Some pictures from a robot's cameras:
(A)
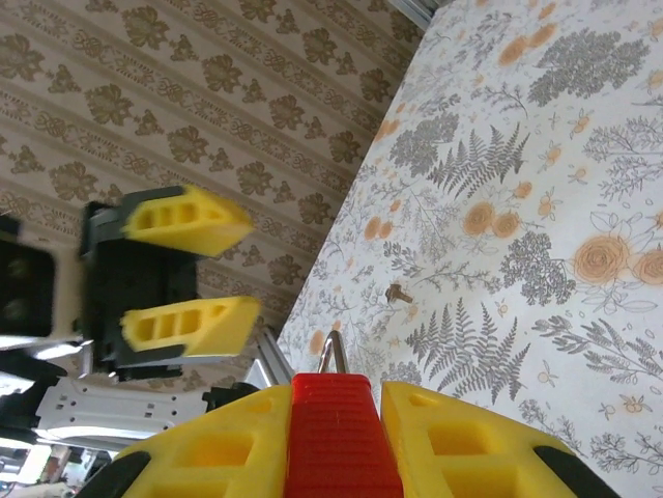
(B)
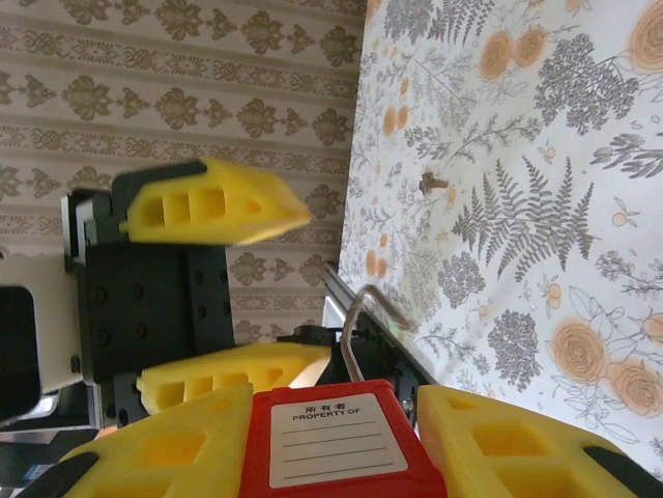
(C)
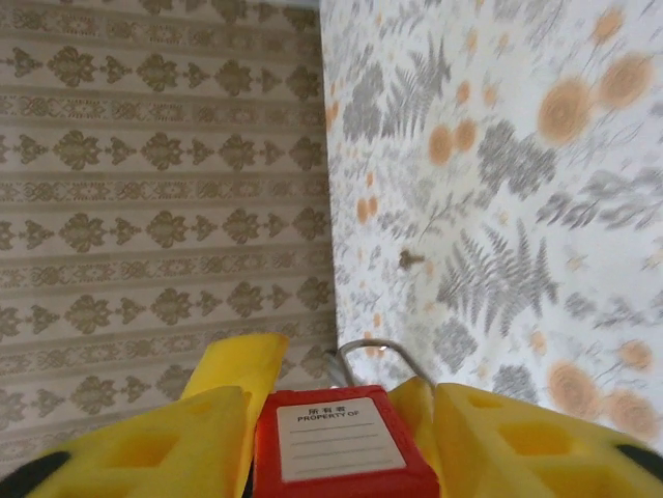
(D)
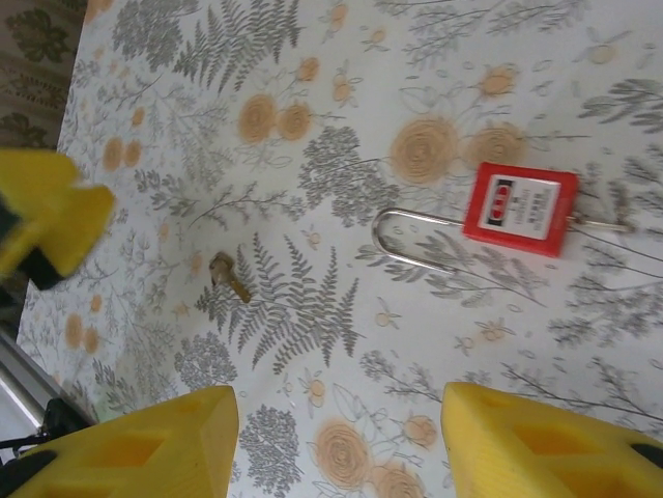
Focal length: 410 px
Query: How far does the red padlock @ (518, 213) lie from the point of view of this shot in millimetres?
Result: 191
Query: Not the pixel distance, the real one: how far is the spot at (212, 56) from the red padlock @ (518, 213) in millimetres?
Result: 303
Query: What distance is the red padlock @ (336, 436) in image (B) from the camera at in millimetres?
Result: 87
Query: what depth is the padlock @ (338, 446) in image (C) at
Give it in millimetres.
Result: 90
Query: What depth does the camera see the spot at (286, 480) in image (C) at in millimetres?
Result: 82
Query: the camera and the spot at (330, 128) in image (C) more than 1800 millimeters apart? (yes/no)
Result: no
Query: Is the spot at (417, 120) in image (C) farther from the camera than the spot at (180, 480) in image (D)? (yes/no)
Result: yes
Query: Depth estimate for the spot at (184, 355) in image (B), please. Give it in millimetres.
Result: 175
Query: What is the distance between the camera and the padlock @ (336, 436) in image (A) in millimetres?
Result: 80
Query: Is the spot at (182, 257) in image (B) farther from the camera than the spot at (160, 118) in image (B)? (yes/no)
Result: no
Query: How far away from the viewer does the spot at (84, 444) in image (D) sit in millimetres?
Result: 66
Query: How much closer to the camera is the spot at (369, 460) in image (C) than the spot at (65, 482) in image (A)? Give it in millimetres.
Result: 1032
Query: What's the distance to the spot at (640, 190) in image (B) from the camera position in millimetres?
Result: 230
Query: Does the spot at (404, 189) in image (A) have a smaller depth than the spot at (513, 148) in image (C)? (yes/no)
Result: no
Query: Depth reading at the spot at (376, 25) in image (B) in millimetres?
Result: 605
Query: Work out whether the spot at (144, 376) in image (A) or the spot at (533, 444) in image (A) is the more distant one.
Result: spot at (144, 376) in image (A)
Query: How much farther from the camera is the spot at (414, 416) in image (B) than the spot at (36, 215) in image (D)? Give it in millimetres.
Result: 284
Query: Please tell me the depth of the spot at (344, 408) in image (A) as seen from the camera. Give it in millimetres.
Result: 90
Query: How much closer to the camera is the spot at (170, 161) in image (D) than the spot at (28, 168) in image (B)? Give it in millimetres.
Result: 261
